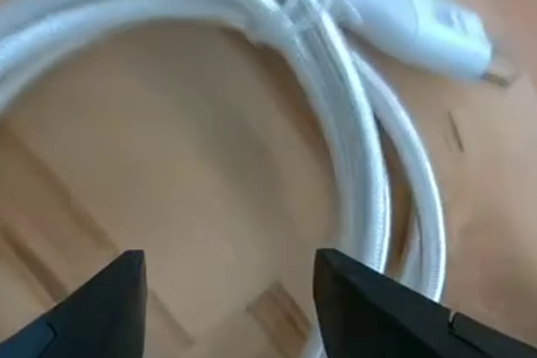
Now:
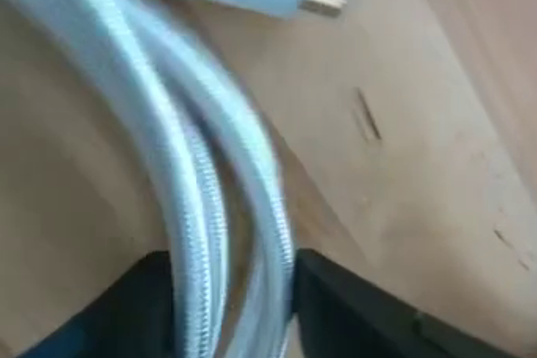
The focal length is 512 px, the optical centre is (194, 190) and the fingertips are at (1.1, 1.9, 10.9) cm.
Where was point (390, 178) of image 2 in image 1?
[470, 184]
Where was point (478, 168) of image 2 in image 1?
out of view
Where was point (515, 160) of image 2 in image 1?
out of view
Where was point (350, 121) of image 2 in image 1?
[440, 136]
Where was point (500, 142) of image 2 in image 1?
out of view
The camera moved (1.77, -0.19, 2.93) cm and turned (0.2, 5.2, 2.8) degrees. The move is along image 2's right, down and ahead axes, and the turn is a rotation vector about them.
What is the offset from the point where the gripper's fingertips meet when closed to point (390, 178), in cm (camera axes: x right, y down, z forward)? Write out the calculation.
In image 1: (470, 184)
Lens distortion: small, but the parallax is too slight for a reliable depth
Estimated depth ≈ 11.1 cm
Right of the camera = (x - centre x) · depth / focal length = (390 - 194) · 11.1 / 512 = 4.2 cm
Down from the camera = (y - centre y) · depth / focal length = (178 - 190) · 11.1 / 512 = -0.3 cm
From the fingertips = (right, down, depth) - fingertips = (4.2, -0.3, 11.1) - (1.1, 1.9, 10.9) = (3.1, -2.2, 0.2) cm
Between the fingers? no
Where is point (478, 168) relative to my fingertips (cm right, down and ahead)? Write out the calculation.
In image 1: out of view, so can't triangulate
Estimated depth ≈ 11.6 cm
Right of the camera = (x - centre x) · depth / focal length = (478 - 194) · 11.6 / 512 = 6.4 cm
Down from the camera = (y - centre y) · depth / focal length = (168 - 190) · 11.6 / 512 = -0.5 cm
From the fingertips = (right, down, depth) - fingertips = (6.4, -0.5, 11.6) - (1.1, 1.9, 10.9) = (5.3, -2.4, 0.7) cm
Between the fingers? no
